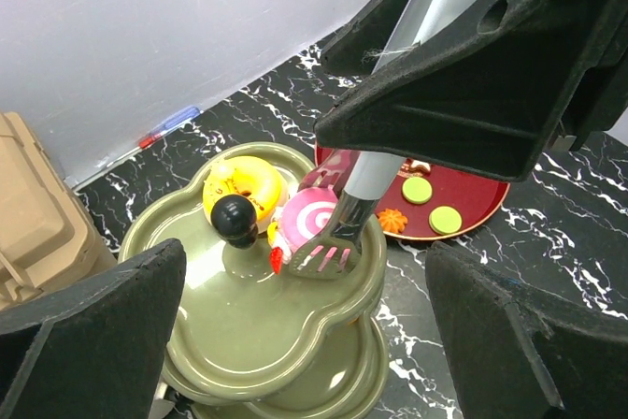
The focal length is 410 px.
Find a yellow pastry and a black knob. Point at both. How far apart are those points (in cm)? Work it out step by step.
Yellow pastry: pixel (243, 183), depth ≈ 31.7 cm
Black knob: pixel (234, 219), depth ≈ 25.1 cm
Difference in the image plane ≈ 2.5 cm
Depth difference = 31.7 - 25.1 = 6.6 cm
Total distance = √(difference in the image plane² + depth difference²) = √(2.5² + 6.6²) = 7.1 cm
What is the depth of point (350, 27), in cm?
16.9
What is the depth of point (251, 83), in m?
0.753
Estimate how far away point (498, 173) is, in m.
0.147
